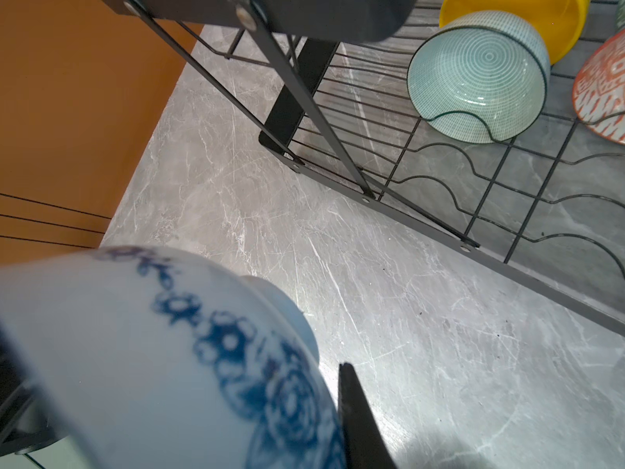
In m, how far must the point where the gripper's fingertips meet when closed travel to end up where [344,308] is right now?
0.216

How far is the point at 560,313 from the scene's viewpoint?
0.725ft

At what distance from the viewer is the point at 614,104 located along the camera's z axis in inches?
8.27

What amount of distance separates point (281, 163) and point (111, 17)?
1.390ft

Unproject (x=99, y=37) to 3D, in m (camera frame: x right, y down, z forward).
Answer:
(-0.380, -0.331, 0.472)

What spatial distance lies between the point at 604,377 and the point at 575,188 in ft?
0.479

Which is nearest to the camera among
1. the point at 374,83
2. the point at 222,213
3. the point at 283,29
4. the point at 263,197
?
the point at 283,29

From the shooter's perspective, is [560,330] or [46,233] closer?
[560,330]

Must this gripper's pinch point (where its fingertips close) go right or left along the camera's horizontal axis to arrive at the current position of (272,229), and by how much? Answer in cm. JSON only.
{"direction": "left", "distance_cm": 5.8}

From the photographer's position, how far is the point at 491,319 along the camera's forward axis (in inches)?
9.54

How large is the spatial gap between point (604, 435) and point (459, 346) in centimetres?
10.7

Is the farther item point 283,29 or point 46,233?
point 46,233

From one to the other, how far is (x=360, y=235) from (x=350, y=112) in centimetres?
15.8

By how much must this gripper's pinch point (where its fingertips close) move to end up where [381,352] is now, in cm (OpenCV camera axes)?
(7.2, 6.9, 18.6)

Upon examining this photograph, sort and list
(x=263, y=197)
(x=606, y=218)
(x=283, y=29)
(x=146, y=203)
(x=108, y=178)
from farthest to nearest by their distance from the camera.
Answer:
(x=108, y=178) > (x=146, y=203) > (x=263, y=197) > (x=606, y=218) > (x=283, y=29)

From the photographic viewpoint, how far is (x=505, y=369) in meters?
0.232

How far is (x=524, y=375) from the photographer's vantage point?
22.6cm

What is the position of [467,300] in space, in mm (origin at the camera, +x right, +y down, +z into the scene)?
(151, 60, 253)

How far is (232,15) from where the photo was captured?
9.9cm

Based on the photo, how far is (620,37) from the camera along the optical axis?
0.165 m

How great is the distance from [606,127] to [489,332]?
193 millimetres

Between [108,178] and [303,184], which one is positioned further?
[108,178]

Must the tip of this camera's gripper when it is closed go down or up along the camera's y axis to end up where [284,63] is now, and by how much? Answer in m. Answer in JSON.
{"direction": "up", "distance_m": 0.114}

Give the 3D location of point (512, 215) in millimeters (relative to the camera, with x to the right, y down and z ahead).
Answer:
(192, -17, 246)

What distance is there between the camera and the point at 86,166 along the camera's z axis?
1.760 ft

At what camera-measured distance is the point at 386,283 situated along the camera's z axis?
0.290m

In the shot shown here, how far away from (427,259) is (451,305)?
1.86 inches
